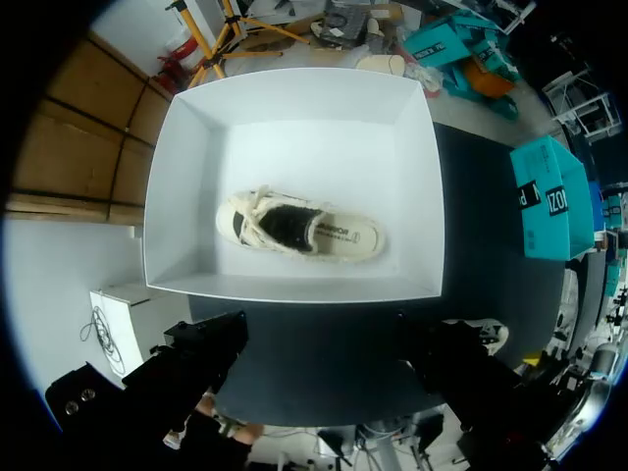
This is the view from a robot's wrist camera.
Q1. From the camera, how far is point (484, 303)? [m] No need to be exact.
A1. Around 0.34 m.

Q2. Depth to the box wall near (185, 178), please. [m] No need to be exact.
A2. It's about 0.29 m away.

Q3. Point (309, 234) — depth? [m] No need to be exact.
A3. Approximately 0.26 m.

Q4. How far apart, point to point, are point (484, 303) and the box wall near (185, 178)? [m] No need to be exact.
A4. Around 0.65 m, point to point.

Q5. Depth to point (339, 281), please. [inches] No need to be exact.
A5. Estimated at 13 in.

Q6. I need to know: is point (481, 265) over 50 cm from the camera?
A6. No.

